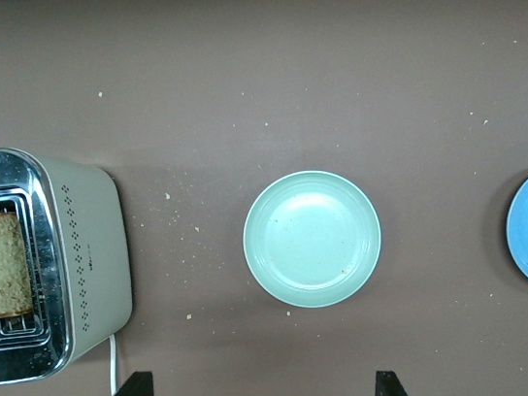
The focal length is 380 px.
Question: Which way should the slice at column 2, row 276 slide to get farther from the centre of the photo, right or left?
Answer: left

Question: In the picture, is moving to the toaster at column 65, row 204 from the centre a move towards or away from the left edge?
Answer: towards

Question: Printing this photo line by line beginning at the top, would the toaster at column 65, row 204 start printing later than the slice at column 2, row 276?
Answer: no

